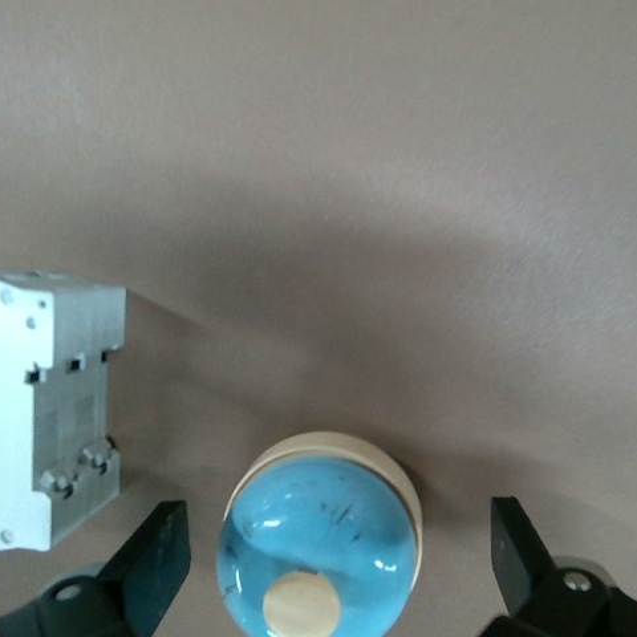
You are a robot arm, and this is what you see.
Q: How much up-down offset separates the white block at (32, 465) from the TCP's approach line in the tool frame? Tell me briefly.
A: Approximately 2.3 cm up.
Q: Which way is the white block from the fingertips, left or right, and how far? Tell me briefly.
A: 8.2 cm left to line up with the white block.
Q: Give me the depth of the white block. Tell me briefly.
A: The white block sits about 13.9 cm away.
